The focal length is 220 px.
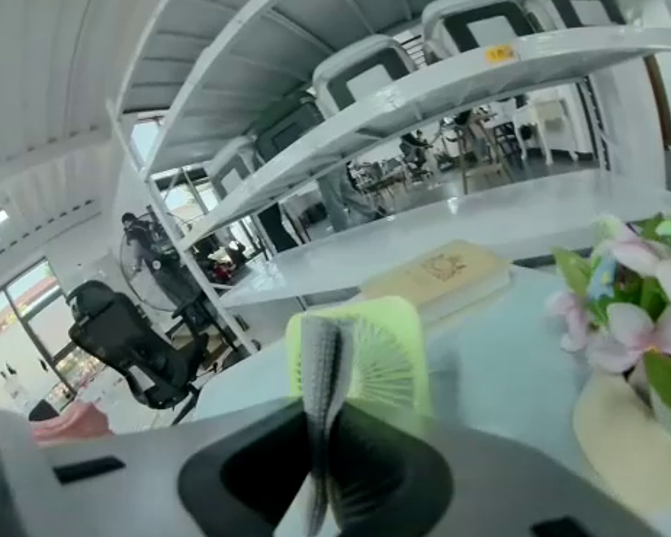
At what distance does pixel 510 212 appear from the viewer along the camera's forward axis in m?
0.561

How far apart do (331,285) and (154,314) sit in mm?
3647

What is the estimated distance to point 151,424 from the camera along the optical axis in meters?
1.345

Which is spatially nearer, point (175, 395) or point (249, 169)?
point (249, 169)

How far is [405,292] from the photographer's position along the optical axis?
329mm

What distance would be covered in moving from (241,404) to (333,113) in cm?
78.1

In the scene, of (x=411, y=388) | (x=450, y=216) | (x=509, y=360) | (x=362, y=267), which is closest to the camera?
(x=411, y=388)

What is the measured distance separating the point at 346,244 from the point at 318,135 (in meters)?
0.533

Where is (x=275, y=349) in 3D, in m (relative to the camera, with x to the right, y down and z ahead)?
(-0.121, 0.162, 0.410)

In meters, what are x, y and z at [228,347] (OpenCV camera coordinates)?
(-1.042, 0.767, 1.895)

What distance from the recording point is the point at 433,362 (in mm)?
243

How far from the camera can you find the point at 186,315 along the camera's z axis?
1.182 m

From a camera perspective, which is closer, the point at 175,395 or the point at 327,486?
the point at 327,486

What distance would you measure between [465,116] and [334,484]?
4.029 ft

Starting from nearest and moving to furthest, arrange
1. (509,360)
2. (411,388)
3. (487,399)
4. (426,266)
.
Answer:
(411,388), (487,399), (509,360), (426,266)

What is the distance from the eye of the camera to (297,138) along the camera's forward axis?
711 mm

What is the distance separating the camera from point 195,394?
1.184 m

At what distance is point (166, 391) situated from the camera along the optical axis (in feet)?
2.934

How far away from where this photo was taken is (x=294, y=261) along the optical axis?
111.0cm

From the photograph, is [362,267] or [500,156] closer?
[362,267]

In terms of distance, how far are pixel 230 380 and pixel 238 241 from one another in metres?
5.000

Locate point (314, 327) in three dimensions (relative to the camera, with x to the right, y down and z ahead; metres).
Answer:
(-0.008, 0.024, 0.086)

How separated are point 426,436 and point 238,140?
3.383 ft
